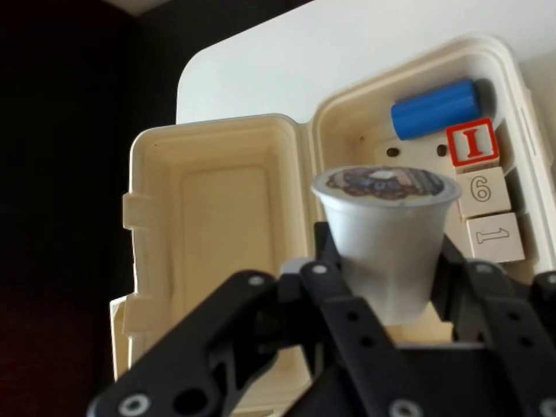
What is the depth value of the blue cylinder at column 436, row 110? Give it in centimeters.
30.9 cm.

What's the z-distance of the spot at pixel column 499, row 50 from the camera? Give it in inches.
Maybe 10.8 in.

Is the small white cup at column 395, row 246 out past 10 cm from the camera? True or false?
true

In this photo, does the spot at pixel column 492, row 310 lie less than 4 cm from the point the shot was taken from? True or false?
false

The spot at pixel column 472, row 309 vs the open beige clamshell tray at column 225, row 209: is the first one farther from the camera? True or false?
false

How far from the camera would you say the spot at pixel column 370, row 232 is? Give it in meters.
I'd say 0.130 m.

